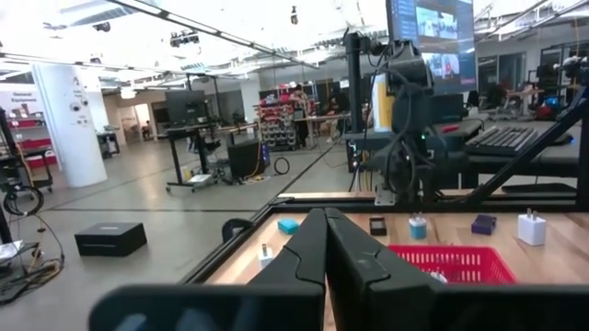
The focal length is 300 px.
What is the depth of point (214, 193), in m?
3.990
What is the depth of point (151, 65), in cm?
504.1
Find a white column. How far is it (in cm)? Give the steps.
Position in the image: (58, 78)
Endpoints: (53, 64), (88, 185)
Size in pixels = √((88 - 53)² + (185 - 64)²) = 126 px
Physical size ≈ 187.7 cm
Distance = focal length · physical size / size in pixels = 300 · 187.7 / 126 = 446.9 cm
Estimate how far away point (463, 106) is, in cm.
121.1
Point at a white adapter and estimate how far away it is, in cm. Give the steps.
Position in the image: (530, 222)
Endpoints: (531, 211), (531, 245)
Size in pixels = 245 - 211 = 34 px
Physical size ≈ 6.1 cm
Distance = focal length · physical size / size in pixels = 300 · 6.1 / 34 = 53.8 cm
